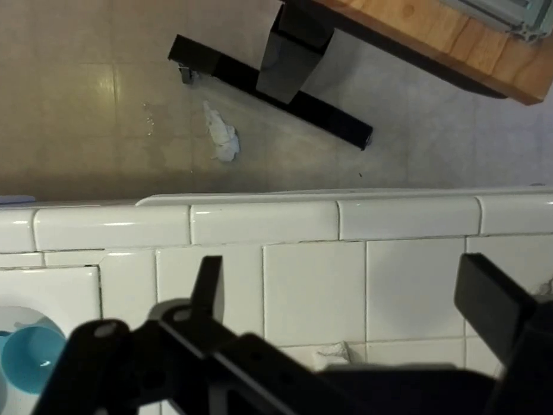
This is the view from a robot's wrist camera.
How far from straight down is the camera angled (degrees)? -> 5°
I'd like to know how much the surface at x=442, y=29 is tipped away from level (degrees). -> 4°
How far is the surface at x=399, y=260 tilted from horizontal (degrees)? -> 0°
